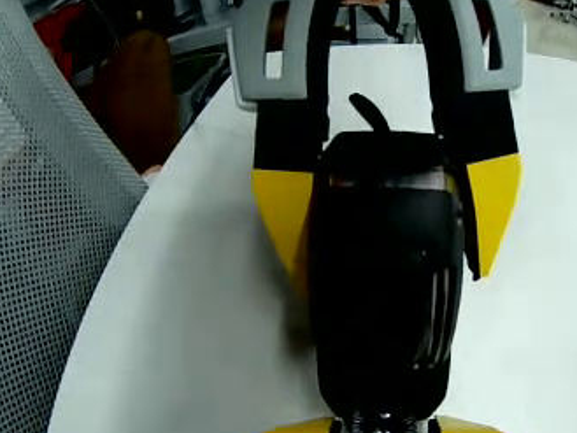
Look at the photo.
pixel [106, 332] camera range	7 inches
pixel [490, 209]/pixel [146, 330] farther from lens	Pixel [146, 330]
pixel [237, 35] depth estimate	4 inches
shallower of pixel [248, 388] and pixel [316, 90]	Pixel [316, 90]
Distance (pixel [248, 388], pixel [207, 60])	54 inches
